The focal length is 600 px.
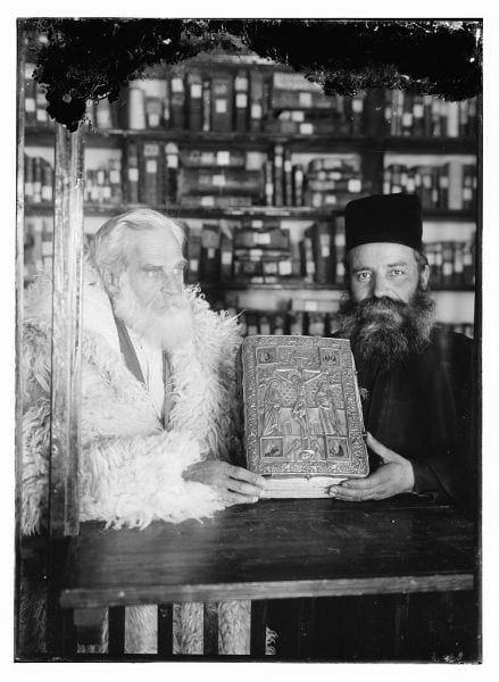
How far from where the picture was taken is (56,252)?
3.87 ft

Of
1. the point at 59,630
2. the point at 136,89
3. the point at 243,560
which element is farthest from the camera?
the point at 136,89

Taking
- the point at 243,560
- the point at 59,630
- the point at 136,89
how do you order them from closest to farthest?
1. the point at 243,560
2. the point at 59,630
3. the point at 136,89

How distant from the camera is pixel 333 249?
110 inches

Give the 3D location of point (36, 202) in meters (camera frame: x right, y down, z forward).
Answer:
(-0.88, -0.57, 2.49)

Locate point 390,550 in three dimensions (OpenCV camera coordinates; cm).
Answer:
(27, 40, 115)

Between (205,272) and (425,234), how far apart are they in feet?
3.42

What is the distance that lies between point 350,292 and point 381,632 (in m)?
0.96

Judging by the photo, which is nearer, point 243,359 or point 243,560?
point 243,560

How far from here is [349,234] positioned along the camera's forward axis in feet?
6.19

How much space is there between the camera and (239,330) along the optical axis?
64.0 inches

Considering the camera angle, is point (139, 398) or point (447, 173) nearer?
point (139, 398)

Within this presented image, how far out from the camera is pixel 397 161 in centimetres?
282

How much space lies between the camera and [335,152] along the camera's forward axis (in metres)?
2.84

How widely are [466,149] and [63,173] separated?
5.74 ft

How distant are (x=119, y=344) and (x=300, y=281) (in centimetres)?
148

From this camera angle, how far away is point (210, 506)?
1271 millimetres

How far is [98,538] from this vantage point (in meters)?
1.18

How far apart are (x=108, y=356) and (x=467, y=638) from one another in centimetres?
104

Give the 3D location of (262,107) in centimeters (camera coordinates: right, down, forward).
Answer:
(5, -103, 265)

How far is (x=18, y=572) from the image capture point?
1351 millimetres

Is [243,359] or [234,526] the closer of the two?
[234,526]

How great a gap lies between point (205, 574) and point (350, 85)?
1.20 meters
